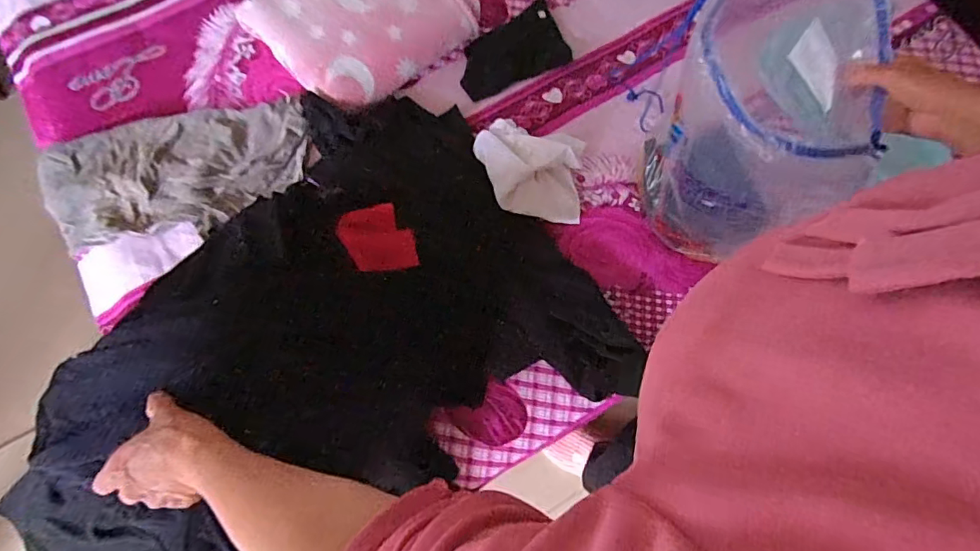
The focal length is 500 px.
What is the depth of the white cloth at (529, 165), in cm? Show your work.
Edge pixels: (472, 146), (585, 146)
Real span ≈ 20.8 cm
Span in the image = 585 − 472 = 113 px
Distance from the camera = focal length × real span / span in the image = 500 × 20.8 / 113 = 92.0 cm
